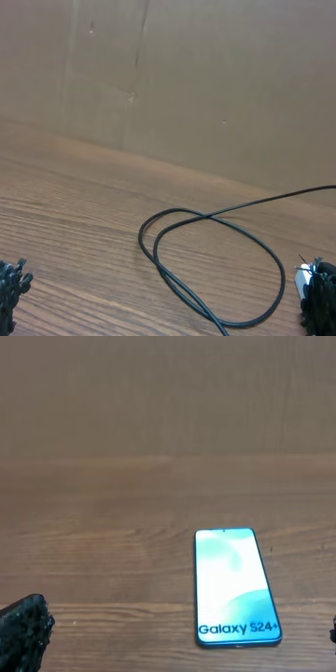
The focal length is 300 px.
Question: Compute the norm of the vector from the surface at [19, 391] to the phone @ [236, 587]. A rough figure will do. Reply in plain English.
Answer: Straight line: 532 millimetres.

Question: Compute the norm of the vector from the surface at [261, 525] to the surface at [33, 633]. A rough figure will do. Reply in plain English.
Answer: Straight line: 346 millimetres.

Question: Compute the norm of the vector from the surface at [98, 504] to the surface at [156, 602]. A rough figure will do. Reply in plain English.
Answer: Straight line: 217 millimetres.

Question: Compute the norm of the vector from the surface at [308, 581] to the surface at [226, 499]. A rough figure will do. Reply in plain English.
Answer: Straight line: 183 millimetres.

